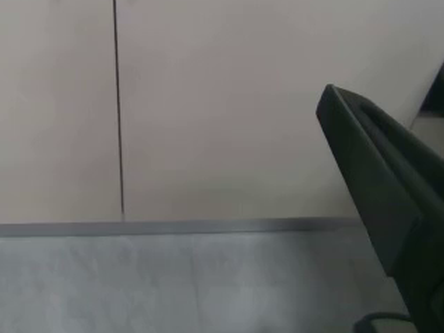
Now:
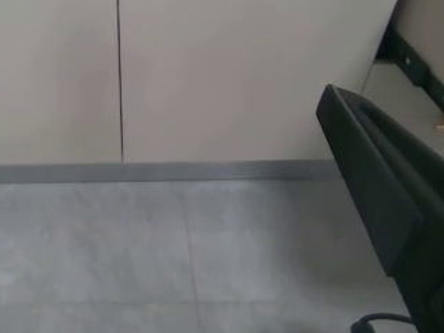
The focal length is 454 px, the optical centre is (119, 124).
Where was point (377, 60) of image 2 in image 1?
[424, 112]
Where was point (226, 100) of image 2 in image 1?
[243, 156]
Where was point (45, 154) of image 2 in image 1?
[34, 213]
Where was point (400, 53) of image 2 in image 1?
out of view
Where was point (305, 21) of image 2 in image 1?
[339, 72]
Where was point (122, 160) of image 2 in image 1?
[122, 218]
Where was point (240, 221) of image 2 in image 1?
[256, 283]
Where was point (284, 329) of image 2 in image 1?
out of view
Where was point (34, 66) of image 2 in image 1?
[18, 123]
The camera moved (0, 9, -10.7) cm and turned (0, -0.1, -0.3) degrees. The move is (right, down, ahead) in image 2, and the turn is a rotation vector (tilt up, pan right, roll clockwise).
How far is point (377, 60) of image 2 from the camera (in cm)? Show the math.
Match in image 1: (424, 112)
Lens distortion: small
With the camera's turn undone = (424, 112) rotated by (0, 0.1, 0.3) degrees = (425, 114)
Parallax in y = 114 - 60 = 54 px
Pixels from centre = 114 - 124 = -10 px
Depth = (focal length * move down - pixels from centre * move ahead) / parallax = (454 * 9 - (-10) * (-10.7)) / 54 = (4086 - 107) / 54 = 3979 / 54 = 73.7 cm
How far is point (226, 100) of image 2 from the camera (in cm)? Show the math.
Match in image 1: (243, 156)
Lens distortion: small
With the camera's turn undone = (243, 156) rotated by (0, 0.1, 0.3) degrees = (244, 157)
Parallax in y = 157 - 100 = 57 px
Pixels from centre = 157 - 124 = 33 px
Depth = (focal length * move down - pixels from centre * move ahead) / parallax = (454 * 9 - 33 * (-10.7)) / 57 = (4086 - (-353.1)) / 57 = 4439.1 / 57 = 77.9 cm
